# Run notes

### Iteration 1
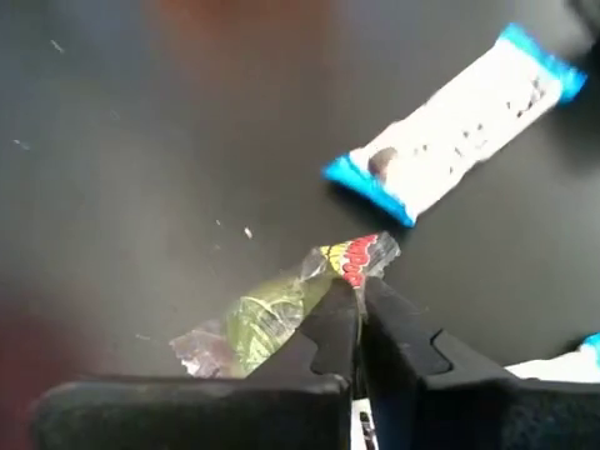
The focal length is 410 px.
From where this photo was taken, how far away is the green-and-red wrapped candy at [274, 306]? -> 12.1 centimeters
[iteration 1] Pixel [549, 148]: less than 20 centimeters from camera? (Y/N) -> Y
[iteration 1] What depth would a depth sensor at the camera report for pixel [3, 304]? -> 13.5 centimeters

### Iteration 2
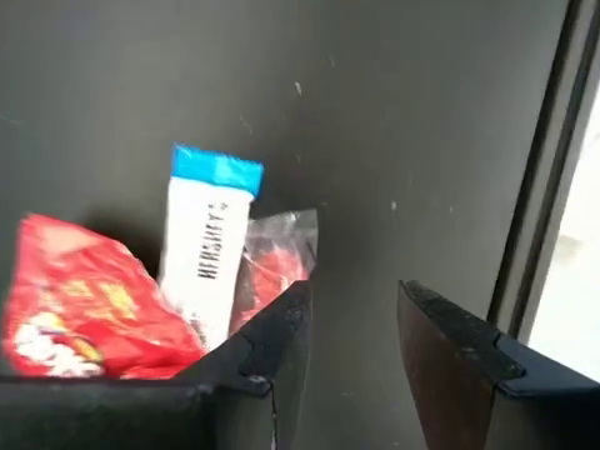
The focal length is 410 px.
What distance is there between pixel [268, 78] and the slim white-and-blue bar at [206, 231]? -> 6.5 centimeters

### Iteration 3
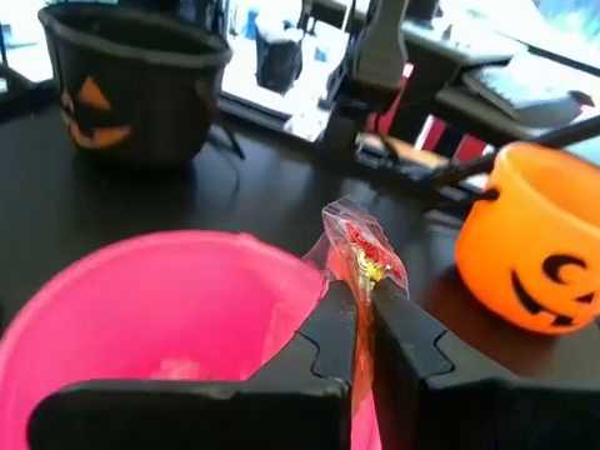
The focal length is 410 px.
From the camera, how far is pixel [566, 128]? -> 49.0 centimeters

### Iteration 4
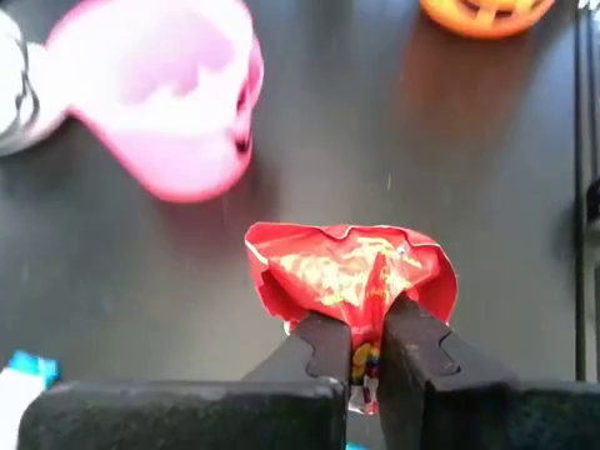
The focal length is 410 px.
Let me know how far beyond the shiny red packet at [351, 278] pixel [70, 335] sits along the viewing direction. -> 20.9 centimeters
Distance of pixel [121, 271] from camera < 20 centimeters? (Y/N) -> N

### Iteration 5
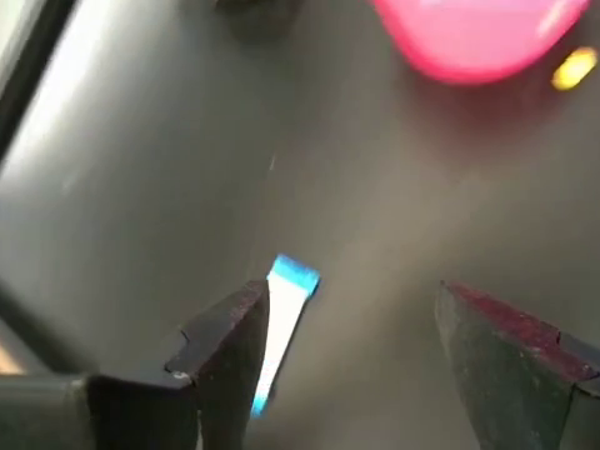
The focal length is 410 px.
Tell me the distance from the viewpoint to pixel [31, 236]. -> 37.4 centimeters
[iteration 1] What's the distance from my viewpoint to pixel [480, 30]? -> 15.4 centimeters

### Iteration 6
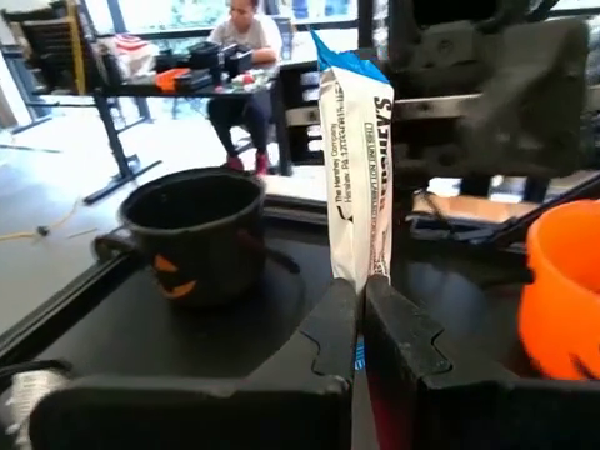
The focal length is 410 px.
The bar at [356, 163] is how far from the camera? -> 10.4 centimeters
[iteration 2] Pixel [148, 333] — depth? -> 14.8 centimeters
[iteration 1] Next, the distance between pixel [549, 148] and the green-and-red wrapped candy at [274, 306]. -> 10.6 centimeters
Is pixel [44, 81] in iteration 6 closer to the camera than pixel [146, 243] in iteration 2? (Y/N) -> N
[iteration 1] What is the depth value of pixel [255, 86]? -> 15.6 centimeters
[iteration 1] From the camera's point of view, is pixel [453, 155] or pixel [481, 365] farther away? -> pixel [453, 155]
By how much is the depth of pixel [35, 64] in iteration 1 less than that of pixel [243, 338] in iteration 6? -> 30.1 centimeters
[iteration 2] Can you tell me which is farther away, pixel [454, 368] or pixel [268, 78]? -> pixel [268, 78]
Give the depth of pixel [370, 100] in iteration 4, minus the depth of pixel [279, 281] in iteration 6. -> -14.6 centimeters
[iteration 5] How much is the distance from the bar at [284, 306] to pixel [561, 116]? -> 20.5 centimeters
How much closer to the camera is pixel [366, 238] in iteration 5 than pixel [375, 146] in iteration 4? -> 11.2 centimeters
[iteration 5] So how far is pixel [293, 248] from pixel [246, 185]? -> 6.0 centimeters
